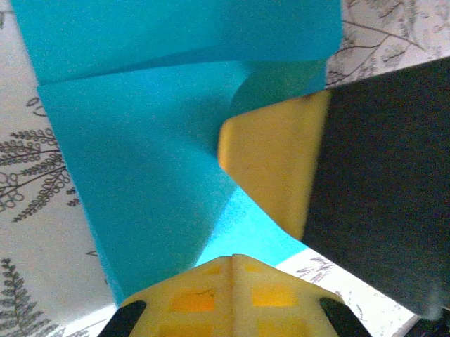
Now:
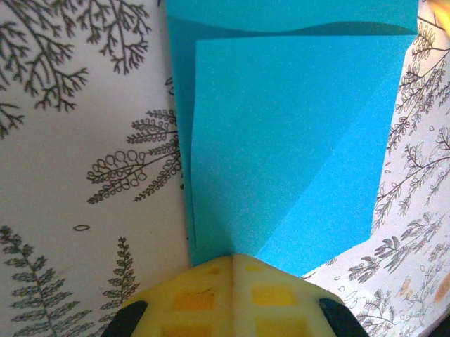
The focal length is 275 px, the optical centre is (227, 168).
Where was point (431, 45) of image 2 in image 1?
[353, 44]
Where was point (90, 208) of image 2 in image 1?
out of view
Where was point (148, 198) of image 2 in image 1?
[29, 217]
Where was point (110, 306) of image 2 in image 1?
[4, 327]
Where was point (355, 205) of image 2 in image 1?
hidden
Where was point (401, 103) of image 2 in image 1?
hidden
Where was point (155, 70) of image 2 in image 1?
[11, 93]
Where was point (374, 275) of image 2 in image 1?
[328, 275]
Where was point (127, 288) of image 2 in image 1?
[22, 308]
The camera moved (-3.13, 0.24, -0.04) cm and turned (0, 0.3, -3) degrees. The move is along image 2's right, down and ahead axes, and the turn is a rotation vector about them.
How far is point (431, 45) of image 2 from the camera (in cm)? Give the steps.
Match in image 1: (353, 44)
Lens distortion: small
With the camera's turn undone = (353, 44) rotated by (0, -0.3, 3) degrees = (358, 51)
Disparity in x = 358 - 431 = -73 px
Pixels from centre = 358 - 227 = 131 px
Depth = (focal length × move right - pixels from centre × move ahead) / disparity = (275 × (-3.13) - 131 × (-0.04)) / (-73) = (-860.75 - (-5.24)) / (-73) = -855.51 / (-73) = 11.7 cm
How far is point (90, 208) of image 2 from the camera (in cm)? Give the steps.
Match in image 1: out of view, so can't triangulate
Depth by eye ≈ 6.3 cm
